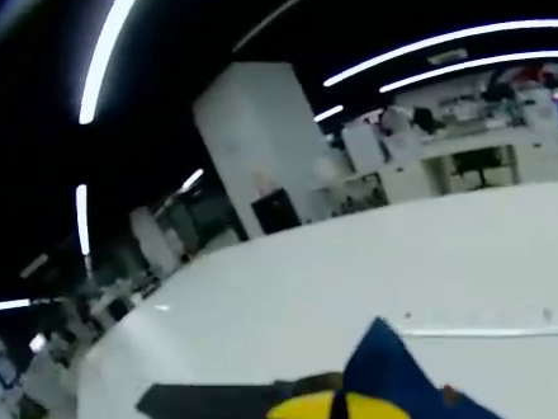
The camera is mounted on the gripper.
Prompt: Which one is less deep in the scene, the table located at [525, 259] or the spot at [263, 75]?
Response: the table located at [525, 259]

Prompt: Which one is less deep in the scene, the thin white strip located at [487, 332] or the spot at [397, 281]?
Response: the thin white strip located at [487, 332]

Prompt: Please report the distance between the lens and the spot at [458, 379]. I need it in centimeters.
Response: 18.3 cm

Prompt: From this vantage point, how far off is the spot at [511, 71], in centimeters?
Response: 351.2 cm

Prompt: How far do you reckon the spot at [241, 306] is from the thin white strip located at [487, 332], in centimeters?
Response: 56.5 cm

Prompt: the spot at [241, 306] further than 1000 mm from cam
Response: no

